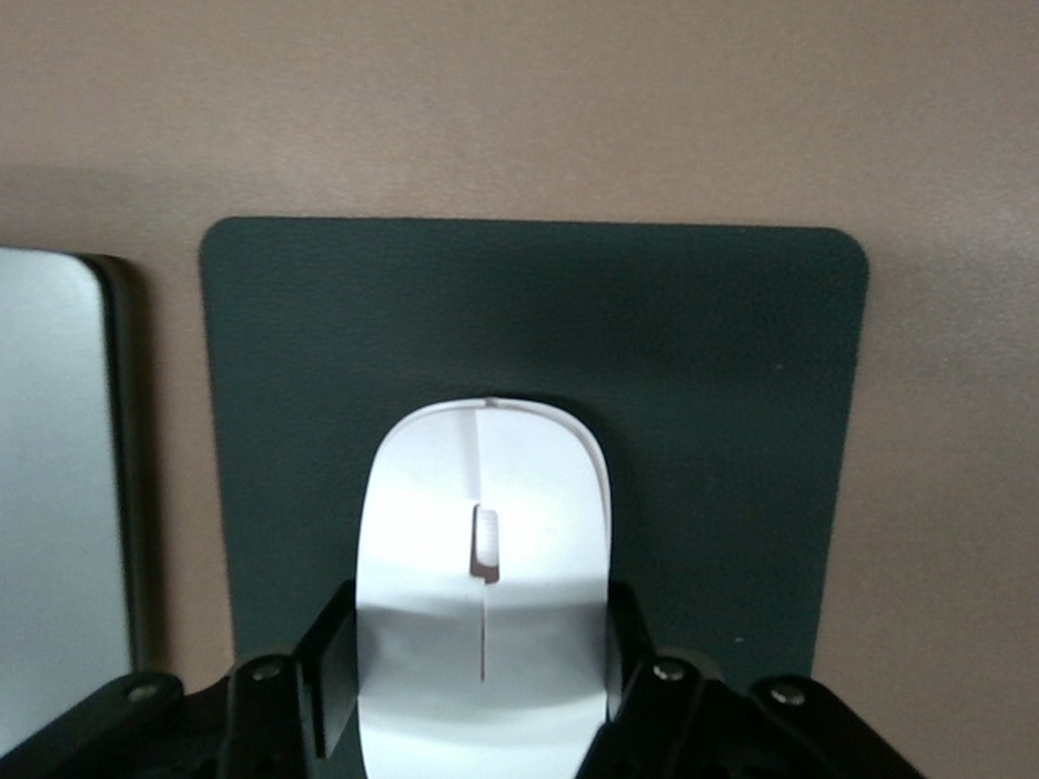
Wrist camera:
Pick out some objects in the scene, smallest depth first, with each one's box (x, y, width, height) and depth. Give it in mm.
- dark green mouse pad: [201, 217, 666, 469]; 153 mm
- silver laptop: [0, 248, 133, 507]; 172 mm

